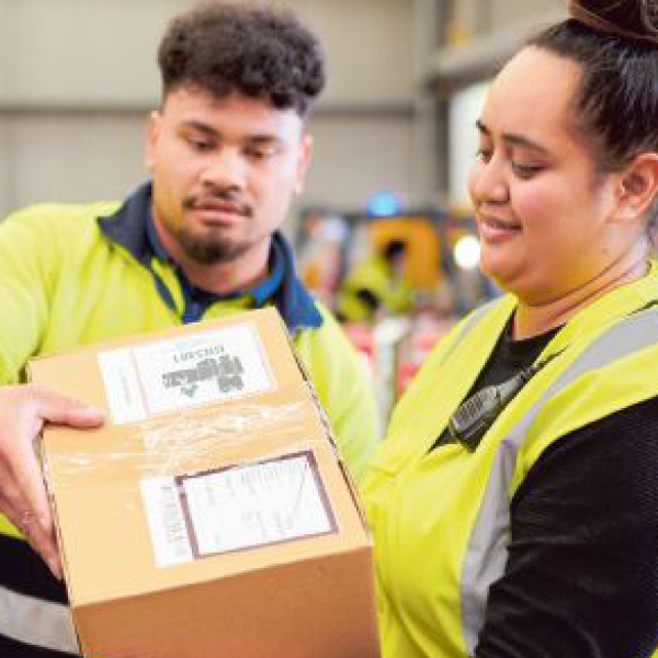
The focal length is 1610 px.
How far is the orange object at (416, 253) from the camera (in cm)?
574.2
